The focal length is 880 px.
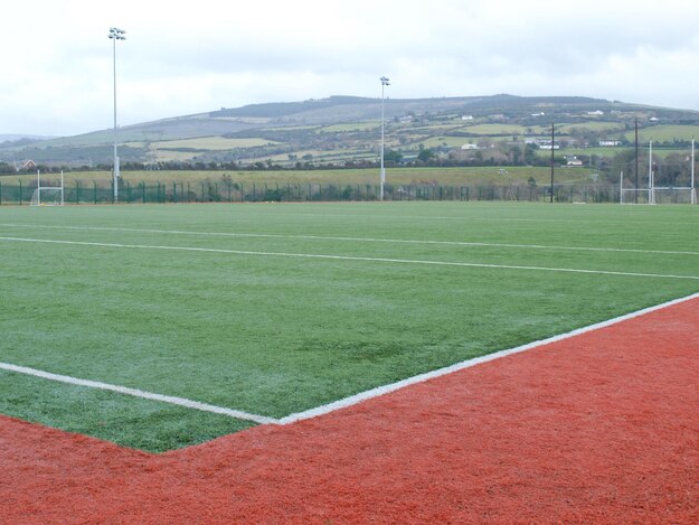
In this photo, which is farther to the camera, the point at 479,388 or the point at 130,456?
the point at 479,388

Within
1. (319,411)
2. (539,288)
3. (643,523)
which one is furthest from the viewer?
(539,288)

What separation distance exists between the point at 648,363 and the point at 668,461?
2.38 m

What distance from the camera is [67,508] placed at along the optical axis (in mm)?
3638

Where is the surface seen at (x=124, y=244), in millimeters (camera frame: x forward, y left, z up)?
(18466, 4730, 376)

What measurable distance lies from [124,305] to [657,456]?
641cm

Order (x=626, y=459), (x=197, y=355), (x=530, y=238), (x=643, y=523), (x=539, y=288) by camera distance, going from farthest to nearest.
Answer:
(x=530, y=238), (x=539, y=288), (x=197, y=355), (x=626, y=459), (x=643, y=523)

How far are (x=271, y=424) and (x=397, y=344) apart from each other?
2513mm

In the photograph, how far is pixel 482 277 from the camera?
12181mm

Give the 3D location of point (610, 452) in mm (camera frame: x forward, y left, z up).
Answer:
(4348, -1291, -942)

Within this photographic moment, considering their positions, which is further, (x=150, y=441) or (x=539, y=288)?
(x=539, y=288)

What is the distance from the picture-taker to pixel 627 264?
14.1 m

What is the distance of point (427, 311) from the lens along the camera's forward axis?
8.91m

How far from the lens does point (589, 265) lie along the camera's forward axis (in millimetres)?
13784

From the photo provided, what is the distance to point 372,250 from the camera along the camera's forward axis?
17.1 meters

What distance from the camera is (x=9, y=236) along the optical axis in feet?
69.4

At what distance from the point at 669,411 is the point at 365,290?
5818mm

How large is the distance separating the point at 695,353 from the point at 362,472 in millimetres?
3849

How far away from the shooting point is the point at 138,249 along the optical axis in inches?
675

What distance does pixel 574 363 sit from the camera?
6478mm

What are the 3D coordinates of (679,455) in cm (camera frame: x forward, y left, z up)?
(431, -162, -95)

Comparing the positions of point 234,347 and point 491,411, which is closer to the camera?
point 491,411

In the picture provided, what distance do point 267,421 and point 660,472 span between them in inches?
81.5
